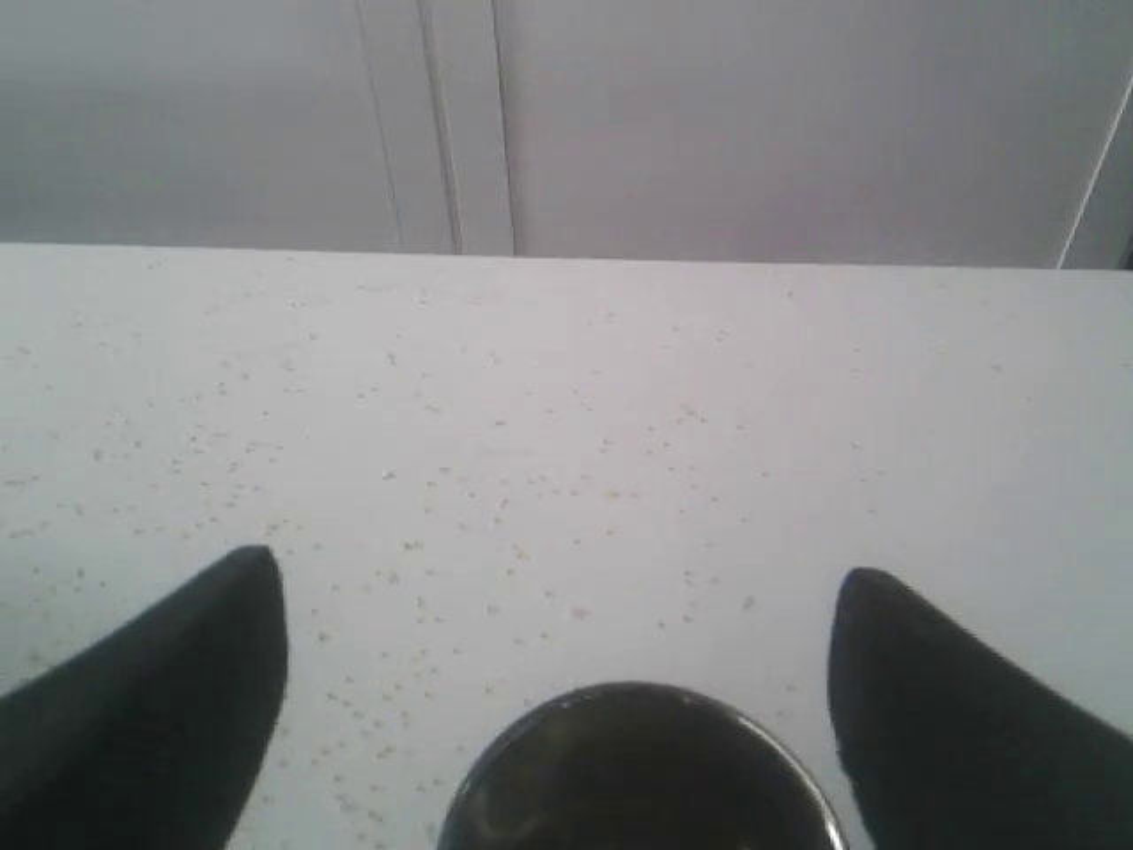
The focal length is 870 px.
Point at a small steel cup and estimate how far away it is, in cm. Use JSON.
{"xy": [638, 771], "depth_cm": 17.5}
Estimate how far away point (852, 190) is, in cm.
83.1
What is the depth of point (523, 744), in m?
0.159
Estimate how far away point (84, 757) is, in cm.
7.1
